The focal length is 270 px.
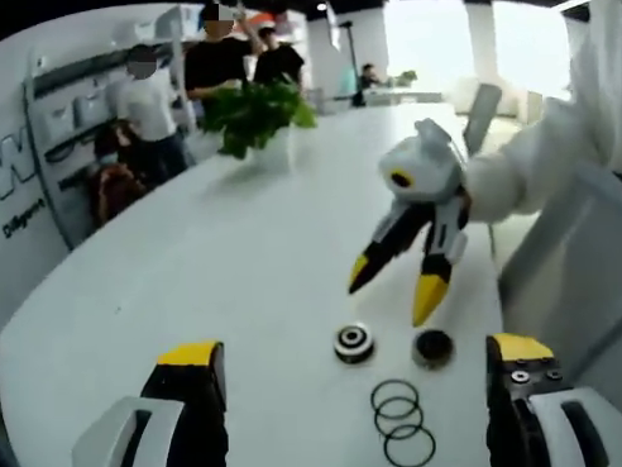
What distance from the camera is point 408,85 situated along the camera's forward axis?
343.1 centimetres

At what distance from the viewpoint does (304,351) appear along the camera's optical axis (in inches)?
11.01

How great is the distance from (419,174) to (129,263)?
2.050 ft

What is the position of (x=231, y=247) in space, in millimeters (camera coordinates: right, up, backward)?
(-151, -27, -497)

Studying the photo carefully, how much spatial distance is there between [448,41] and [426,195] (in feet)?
16.699

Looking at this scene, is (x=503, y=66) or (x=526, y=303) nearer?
(x=526, y=303)

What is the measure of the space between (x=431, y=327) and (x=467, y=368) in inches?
2.61

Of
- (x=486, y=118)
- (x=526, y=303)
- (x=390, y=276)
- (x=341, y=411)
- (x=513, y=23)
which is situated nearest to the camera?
(x=341, y=411)

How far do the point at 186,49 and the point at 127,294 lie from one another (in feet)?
8.693

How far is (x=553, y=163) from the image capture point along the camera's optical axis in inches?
8.72

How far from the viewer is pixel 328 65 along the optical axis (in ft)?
14.282

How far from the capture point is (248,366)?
27.4 cm

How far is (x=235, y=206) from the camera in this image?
0.657 m

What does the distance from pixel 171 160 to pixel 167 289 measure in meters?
1.668

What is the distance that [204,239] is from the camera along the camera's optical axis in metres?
0.549

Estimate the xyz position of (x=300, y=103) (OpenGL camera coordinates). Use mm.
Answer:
(-42, 392, -747)

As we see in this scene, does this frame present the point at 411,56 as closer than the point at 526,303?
No

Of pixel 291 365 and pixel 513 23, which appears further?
pixel 513 23

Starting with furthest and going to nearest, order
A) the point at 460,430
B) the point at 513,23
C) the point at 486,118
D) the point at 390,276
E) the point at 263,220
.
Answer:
the point at 513,23 → the point at 486,118 → the point at 263,220 → the point at 390,276 → the point at 460,430

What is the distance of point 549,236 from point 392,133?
0.877 metres

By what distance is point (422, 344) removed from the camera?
0.230 metres

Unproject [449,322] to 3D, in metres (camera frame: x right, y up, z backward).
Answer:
(0.152, -0.103, -0.262)

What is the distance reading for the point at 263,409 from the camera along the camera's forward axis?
225 millimetres
